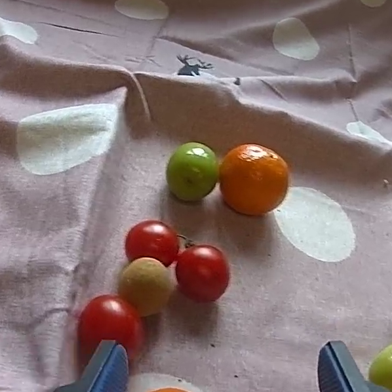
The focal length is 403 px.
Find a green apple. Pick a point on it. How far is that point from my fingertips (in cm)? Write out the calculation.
Where the fingertips would meet: at (228, 353), depth ≈ 13.1 cm
Green apple: at (190, 170), depth ≈ 23.7 cm
Forward = object depth - fingertip depth = 23.7 - 13.1 = 10.6 cm
Right of the fingertips ≈ -2.2 cm
Down from the fingertips ≈ -8.1 cm
Straight-line distance = √(forward² + right² + down²) = √(10.6² + (-2.2)² + (-8.1)²) = 13.5 cm
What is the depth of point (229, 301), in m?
0.221
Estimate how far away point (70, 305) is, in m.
0.155
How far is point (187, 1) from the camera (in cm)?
45.0
